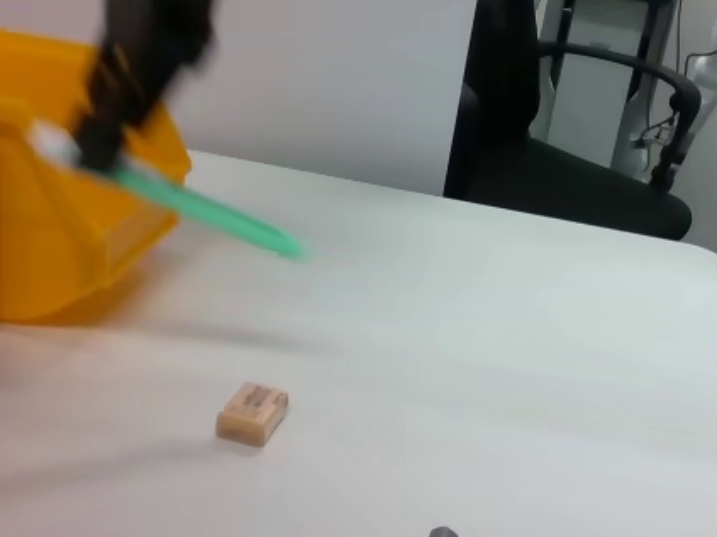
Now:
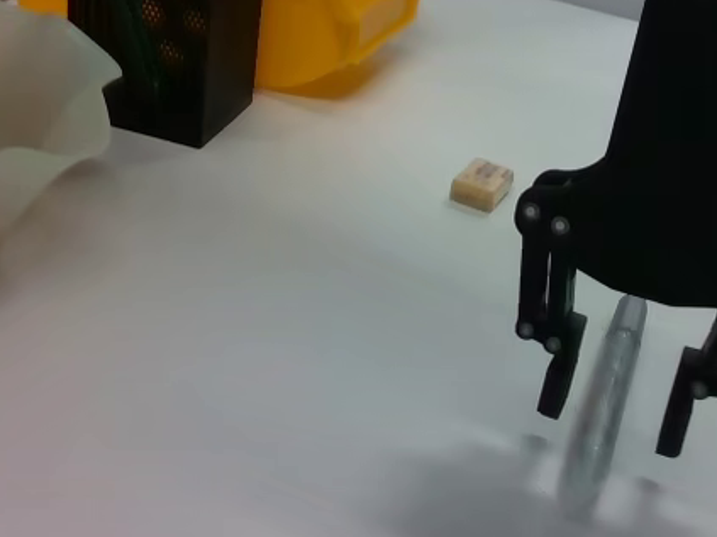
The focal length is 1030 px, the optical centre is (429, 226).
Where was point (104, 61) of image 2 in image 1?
out of view
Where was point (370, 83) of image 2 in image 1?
[131, 299]
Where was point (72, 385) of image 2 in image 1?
out of view
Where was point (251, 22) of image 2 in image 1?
out of view
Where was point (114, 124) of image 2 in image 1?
out of view
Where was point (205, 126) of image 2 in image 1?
out of view
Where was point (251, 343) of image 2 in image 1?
out of view
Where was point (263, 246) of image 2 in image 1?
out of view
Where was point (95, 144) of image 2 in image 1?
out of view
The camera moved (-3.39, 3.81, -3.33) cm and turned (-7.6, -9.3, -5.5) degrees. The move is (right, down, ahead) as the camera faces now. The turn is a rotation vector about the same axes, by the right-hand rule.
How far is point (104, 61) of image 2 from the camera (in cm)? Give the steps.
In image 1: out of view, so can't triangulate
Estimated depth ~ 43.6 cm
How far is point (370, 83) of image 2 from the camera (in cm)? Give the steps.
In image 1: (131, 299)
Lens distortion: small
Corrected for the turn = (131, 299) rotated by (7.6, 9.3, 5.5) degrees = (306, 142)
Shift in x = 306 - 370 = -64 px
Pixels from centre = 306 - 429 = -123 px
Depth = (focal length * move right - pixels from centre * move ahead) / shift = (1030 * (-3.39) - (-123) * (-3.33)) / (-64) = (-3491.7 - 409.59) / (-64) = -3901.29 / (-64) = 61.0 cm
